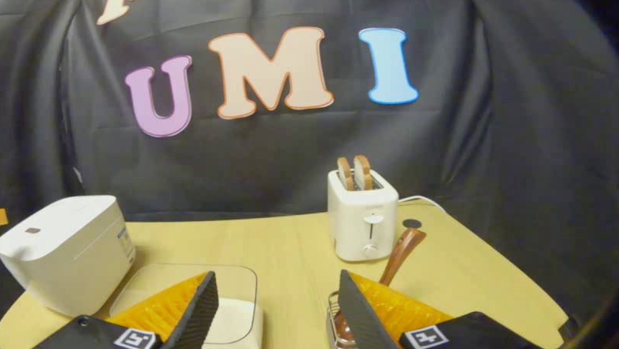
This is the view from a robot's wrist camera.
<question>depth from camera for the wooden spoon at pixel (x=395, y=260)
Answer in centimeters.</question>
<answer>27.8 centimeters</answer>
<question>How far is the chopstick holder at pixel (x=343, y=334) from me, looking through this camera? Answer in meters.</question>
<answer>0.238 meters</answer>
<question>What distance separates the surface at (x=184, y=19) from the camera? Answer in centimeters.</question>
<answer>59.0 centimeters</answer>
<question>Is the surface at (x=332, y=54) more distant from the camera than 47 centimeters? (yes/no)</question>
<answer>yes</answer>
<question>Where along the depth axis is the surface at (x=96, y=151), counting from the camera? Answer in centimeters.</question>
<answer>64.2 centimeters</answer>
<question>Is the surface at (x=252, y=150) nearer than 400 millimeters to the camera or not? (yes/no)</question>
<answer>no</answer>
